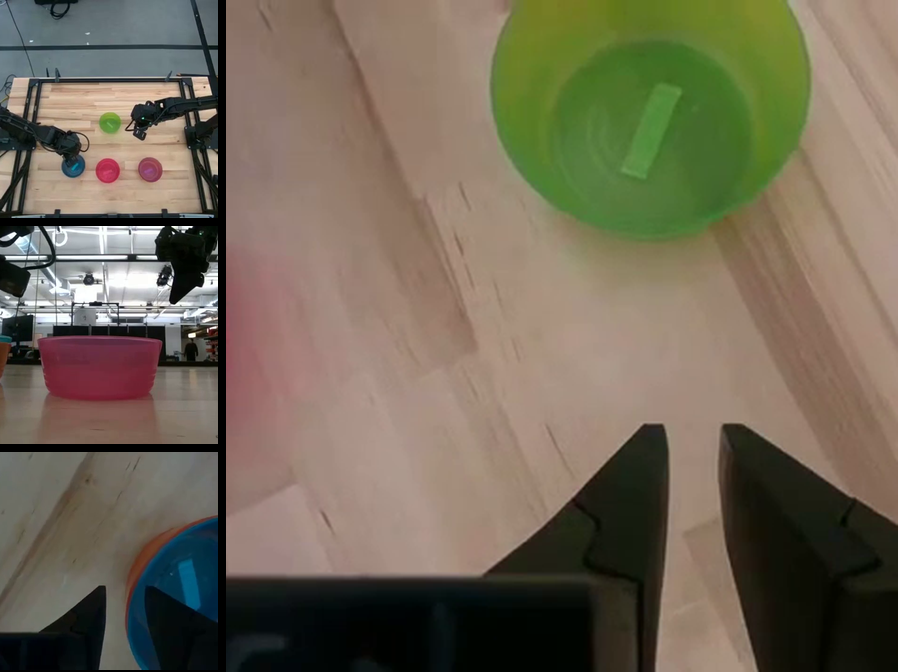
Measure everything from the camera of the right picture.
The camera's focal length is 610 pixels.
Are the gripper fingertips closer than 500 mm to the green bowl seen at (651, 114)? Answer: Yep.
